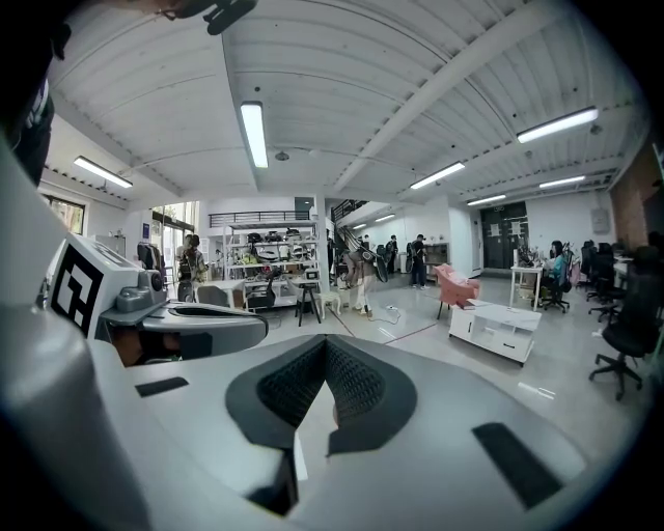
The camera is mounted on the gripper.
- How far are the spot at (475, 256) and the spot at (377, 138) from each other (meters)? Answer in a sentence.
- Measured point to point, the spot at (475, 256) and the spot at (377, 138) are 5.21 m apart.
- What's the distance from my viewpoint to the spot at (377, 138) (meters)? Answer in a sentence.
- The camera depth at the spot at (377, 138) is 1.90 m.
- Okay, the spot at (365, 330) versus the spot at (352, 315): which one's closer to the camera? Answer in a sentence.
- Between the spot at (365, 330) and the spot at (352, 315), the one more in the foreground is the spot at (365, 330).
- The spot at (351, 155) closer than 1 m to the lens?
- no
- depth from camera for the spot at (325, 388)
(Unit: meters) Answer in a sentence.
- The depth of the spot at (325, 388) is 1.13 m.
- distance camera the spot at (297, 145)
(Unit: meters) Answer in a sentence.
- From the lens, the spot at (297, 145) is about 2.16 m away.
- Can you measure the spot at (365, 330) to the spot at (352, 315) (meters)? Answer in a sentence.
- In the real scene, the spot at (365, 330) and the spot at (352, 315) are separated by 0.59 m, point to point.
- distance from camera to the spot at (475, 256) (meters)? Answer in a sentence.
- In camera coordinates, the spot at (475, 256) has a depth of 4.24 m.
